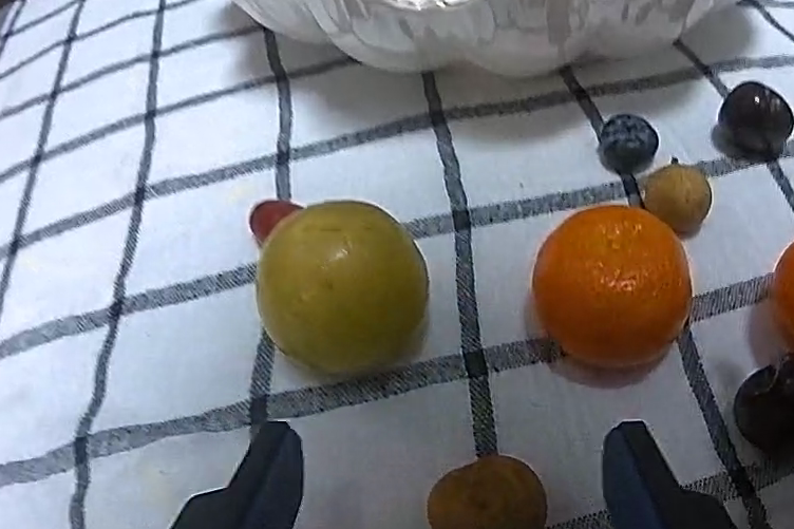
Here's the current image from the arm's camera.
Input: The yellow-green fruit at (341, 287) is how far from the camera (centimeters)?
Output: It's roughly 16.0 centimeters from the lens.
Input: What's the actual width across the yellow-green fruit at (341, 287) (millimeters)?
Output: About 46 millimeters, judging by the image.
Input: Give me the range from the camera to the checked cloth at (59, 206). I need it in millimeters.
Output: Maybe 238 millimeters.
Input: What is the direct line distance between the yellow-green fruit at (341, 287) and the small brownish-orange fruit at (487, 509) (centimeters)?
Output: Straight line: 6.4 centimeters.
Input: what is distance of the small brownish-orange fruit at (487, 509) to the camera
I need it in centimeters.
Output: Estimated at 13.9 centimeters.
